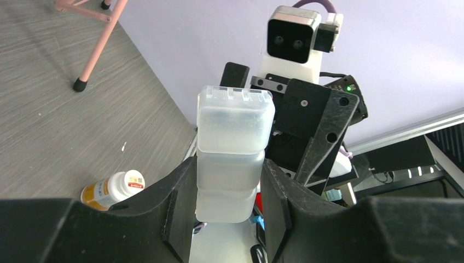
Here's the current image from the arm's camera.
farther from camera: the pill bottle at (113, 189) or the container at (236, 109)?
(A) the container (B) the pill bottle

B

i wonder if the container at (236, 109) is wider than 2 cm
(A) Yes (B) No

A

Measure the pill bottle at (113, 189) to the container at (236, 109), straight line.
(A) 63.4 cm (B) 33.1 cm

B

